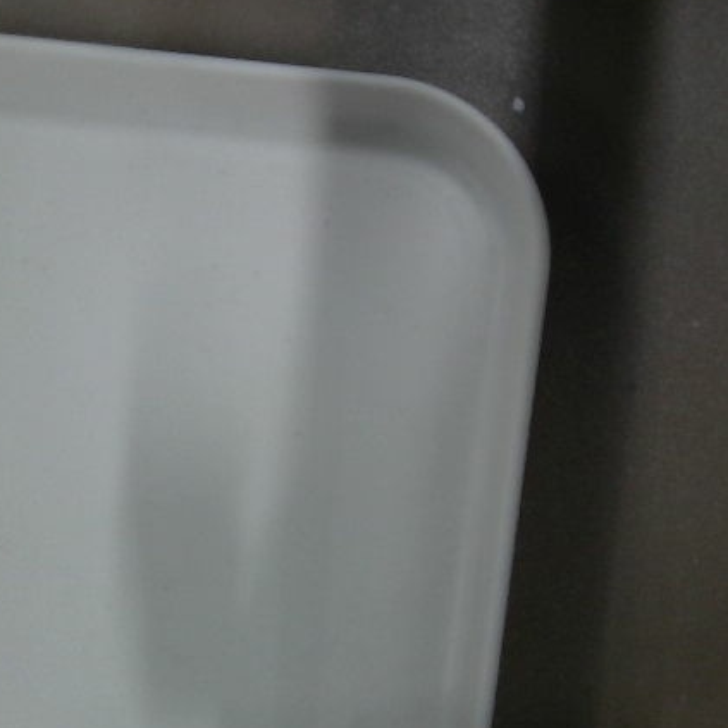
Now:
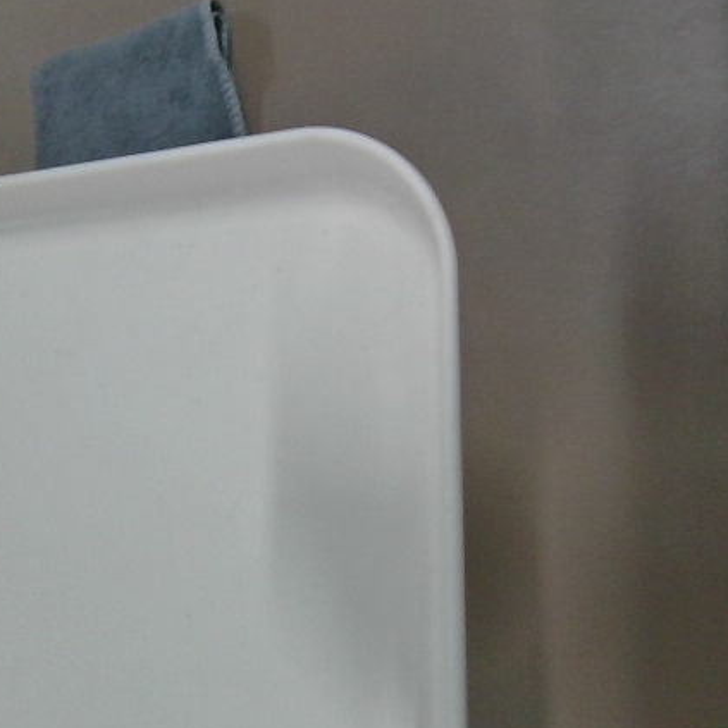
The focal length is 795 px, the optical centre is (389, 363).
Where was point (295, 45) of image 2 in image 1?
out of view
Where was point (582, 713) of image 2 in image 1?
out of view
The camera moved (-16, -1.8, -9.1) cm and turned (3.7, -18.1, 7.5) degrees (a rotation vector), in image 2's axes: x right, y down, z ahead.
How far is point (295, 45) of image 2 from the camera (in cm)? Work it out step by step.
Match in image 1: out of view, so can't triangulate
Estimated depth ~ 36.6 cm
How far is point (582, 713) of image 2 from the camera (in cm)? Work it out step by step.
Match in image 1: out of view, so can't triangulate
Estimated depth ~ 28.5 cm
